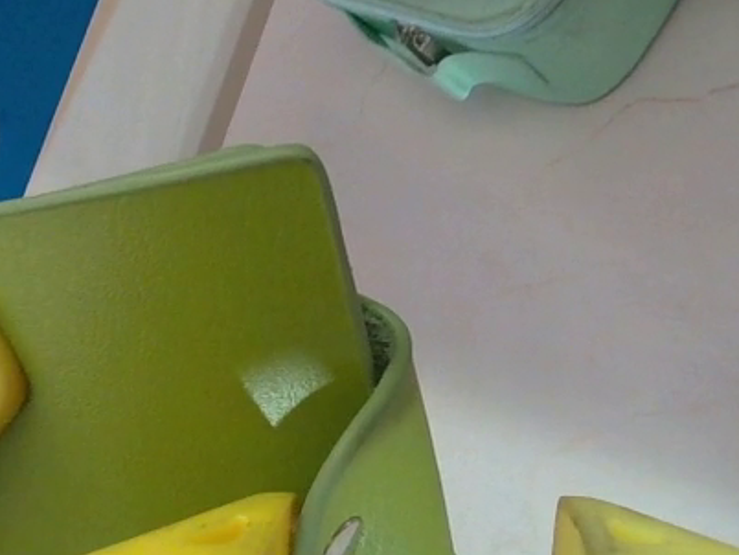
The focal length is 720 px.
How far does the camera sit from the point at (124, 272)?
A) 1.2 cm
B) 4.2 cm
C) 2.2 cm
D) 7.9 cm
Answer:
D
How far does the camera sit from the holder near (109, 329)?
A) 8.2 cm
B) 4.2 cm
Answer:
A
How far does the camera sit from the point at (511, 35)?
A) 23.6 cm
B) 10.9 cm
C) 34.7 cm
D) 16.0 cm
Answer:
C
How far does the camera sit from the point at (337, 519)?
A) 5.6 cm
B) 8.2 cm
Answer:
B
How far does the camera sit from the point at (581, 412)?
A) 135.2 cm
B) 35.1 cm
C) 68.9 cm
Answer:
B
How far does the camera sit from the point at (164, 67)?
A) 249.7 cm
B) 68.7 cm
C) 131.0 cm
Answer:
B
